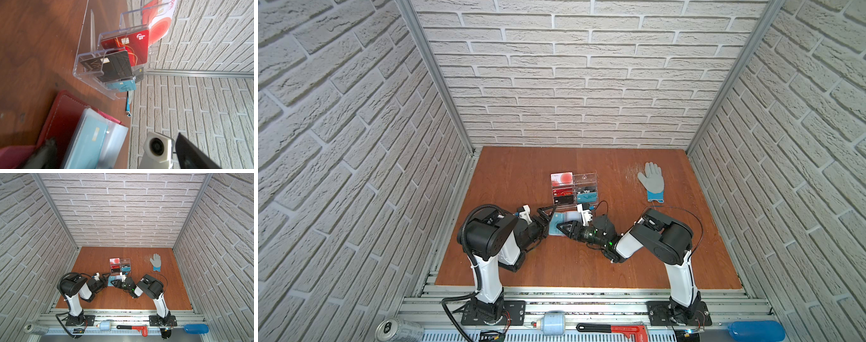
Would a move to the left bring the gripper in line with the card holder near [67, 107]? True or false?
=> true
If the hand keeps moving straight where it points, how far until the fingertips are level with the card holder near [67, 107]? Measure in centimetres.
=> 2.9 cm
